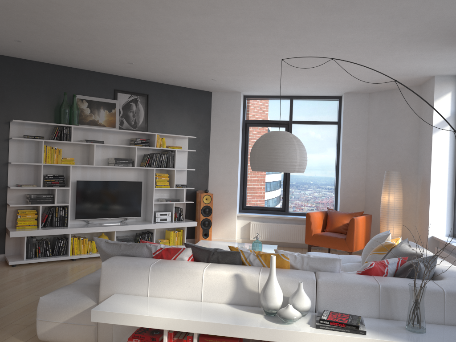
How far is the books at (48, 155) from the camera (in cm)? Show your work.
Opposite edges: (48, 146), (48, 163)
Actual size ≈ 25.9 cm
Apparent size = 163 − 146 = 17 px
Focal length ≈ 390 px
Distance = focal length × actual size ÷ apparent size = 390 × 25.9 ÷ 17 = 594.2 cm
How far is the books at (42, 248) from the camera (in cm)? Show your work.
Opposite edges: (41, 238), (41, 257)
Actual size ≈ 28.1 cm
Apparent size = 257 − 238 = 19 px
Distance = focal length × actual size ÷ apparent size = 390 × 28.1 ÷ 19 = 576.8 cm
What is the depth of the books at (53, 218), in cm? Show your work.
Opposite edges: (54, 206), (52, 227)
Actual size ≈ 31.8 cm
Apparent size = √((54 − 52)² + (227 − 206)²) = 21 px
Distance = focal length × actual size ÷ apparent size = 390 × 31.8 ÷ 21 = 590.6 cm
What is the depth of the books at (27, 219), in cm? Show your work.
Opposite edges: (16, 219), (36, 219)
Actual size ≈ 29.3 cm
Apparent size = 36 − 16 = 20 px
Distance = focal length × actual size ÷ apparent size = 390 × 29.3 ÷ 20 = 571.4 cm
